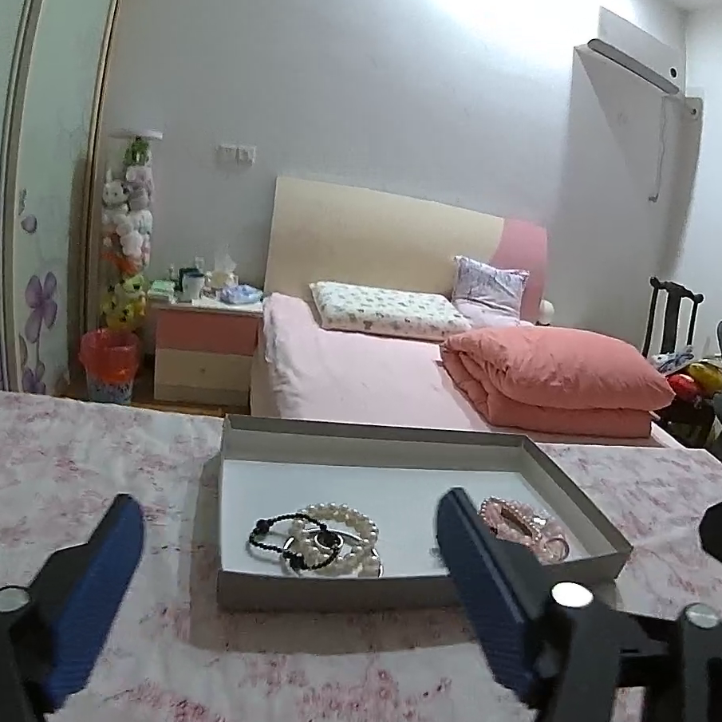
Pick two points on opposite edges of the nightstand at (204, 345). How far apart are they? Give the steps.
Real span ≈ 46.7 cm
Opposite edges: (200, 402), (208, 299)
Span in pixels = √((208 - 200)² + (402 - 299)²) = 103 px
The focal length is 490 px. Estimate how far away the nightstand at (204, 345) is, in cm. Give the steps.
Distance = focal length × real span / span in pixels = 490 × 46.7 / 103 = 222.2 cm
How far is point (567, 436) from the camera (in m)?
1.33
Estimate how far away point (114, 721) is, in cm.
18.9
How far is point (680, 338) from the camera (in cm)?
230.8
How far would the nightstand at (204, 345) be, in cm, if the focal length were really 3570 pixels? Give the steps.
Distance = focal length × real span / span in pixels = 3570 × 46.7 / 103 = 1618.6 cm
